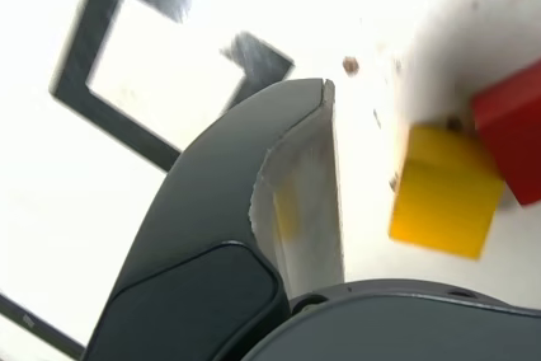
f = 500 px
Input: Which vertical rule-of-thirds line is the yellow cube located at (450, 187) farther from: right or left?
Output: left
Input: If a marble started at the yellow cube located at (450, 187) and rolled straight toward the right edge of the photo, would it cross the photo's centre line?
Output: no
